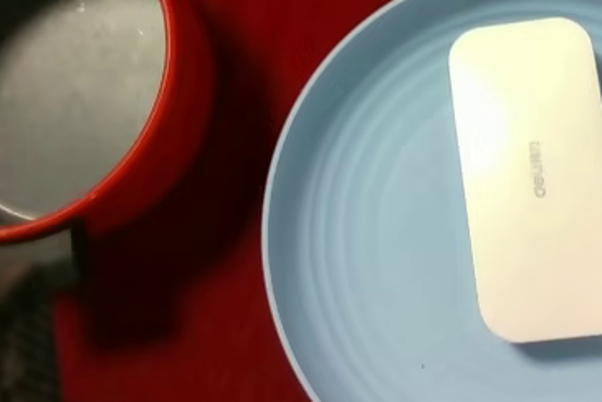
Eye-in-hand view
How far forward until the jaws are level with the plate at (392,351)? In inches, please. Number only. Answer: 9.7
